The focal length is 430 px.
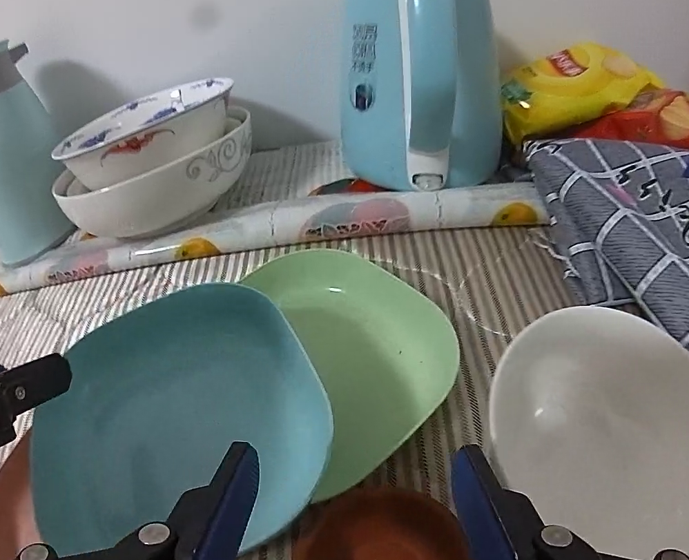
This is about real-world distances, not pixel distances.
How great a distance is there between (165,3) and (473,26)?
0.31 meters

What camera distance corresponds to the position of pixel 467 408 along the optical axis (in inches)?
8.32

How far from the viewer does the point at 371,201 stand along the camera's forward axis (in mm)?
311

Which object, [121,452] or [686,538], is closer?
[686,538]

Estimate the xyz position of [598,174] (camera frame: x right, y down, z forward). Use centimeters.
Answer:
(18.1, -8.3, 26.3)

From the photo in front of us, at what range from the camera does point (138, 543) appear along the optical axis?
0.06m

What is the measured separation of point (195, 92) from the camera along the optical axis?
1.318 ft

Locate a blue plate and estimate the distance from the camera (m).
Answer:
(181, 413), 0.191 m

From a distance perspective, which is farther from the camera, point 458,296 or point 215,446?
point 458,296

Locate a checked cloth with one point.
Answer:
(678, 247)

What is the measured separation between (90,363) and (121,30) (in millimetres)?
381

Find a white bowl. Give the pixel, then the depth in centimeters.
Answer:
(609, 420), 18.1 centimeters

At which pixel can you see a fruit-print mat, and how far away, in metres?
(223,240), 0.315 metres

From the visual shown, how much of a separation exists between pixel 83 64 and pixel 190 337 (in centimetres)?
39.8

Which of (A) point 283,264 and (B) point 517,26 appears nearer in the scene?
(A) point 283,264

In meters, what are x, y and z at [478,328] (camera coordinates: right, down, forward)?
(0.082, 0.028, 0.251)

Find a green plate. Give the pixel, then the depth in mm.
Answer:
(375, 371), 235 mm

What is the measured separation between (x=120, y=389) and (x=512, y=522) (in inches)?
7.81

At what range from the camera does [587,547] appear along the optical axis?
0.06 m

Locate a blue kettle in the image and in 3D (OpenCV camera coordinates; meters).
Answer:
[416,74], at (0.042, -0.126, 0.236)

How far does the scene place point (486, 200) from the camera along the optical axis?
0.30 meters

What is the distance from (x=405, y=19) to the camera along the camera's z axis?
0.26m

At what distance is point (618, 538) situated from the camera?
0.467 ft
